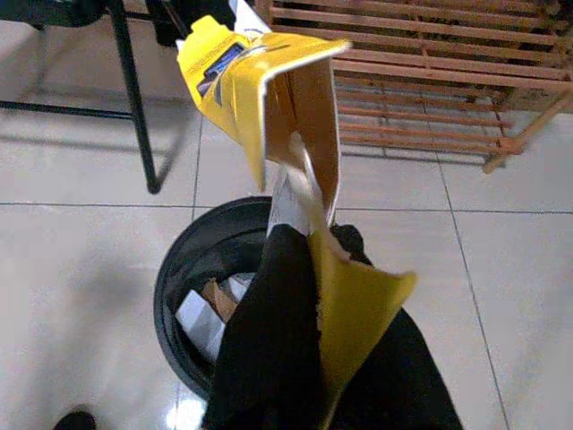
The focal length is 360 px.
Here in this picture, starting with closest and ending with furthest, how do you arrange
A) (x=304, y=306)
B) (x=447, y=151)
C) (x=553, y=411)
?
1. (x=304, y=306)
2. (x=553, y=411)
3. (x=447, y=151)

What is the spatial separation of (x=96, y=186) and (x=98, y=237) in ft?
0.37

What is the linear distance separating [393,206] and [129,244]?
531mm

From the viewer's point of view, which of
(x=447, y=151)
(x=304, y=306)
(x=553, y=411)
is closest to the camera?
(x=304, y=306)

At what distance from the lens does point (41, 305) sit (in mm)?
629

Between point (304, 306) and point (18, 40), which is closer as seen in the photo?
point (304, 306)

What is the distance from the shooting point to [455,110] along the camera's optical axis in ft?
2.82

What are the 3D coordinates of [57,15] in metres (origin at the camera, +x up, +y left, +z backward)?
(0.239, 0.274, -0.443)

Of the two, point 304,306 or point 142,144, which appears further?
point 142,144

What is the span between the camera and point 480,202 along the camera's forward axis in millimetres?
774

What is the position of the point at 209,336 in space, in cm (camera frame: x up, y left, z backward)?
(-16.9, 9.9, -49.3)

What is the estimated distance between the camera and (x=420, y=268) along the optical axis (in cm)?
70.7

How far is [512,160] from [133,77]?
2.637ft

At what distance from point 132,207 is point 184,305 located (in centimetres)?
33.5

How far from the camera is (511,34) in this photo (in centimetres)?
62.4

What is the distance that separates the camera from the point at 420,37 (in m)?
0.61

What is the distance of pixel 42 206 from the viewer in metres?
0.71

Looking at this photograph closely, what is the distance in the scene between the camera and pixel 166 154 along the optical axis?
773 millimetres

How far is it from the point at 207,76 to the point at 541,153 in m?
0.93

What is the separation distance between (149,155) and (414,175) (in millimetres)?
547

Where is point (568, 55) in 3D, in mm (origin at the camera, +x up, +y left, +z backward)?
(281, -512, -647)

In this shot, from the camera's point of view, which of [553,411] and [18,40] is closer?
[553,411]

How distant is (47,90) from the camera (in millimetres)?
823
